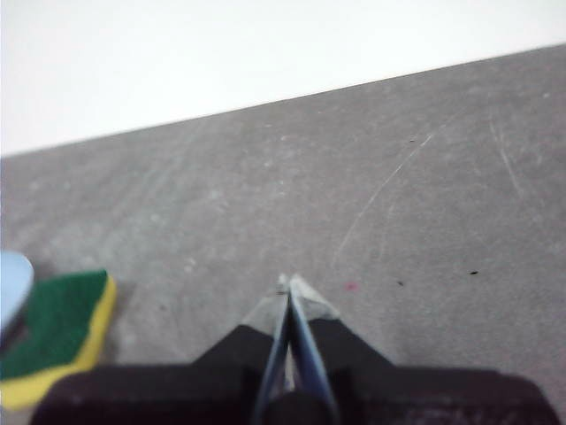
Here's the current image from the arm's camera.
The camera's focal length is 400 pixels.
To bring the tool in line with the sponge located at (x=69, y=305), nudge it left.
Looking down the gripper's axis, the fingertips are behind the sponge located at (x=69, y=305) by 15.1 centimetres.
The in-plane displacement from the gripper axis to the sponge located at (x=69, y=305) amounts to 17.2 centimetres left and 11.0 centimetres down.
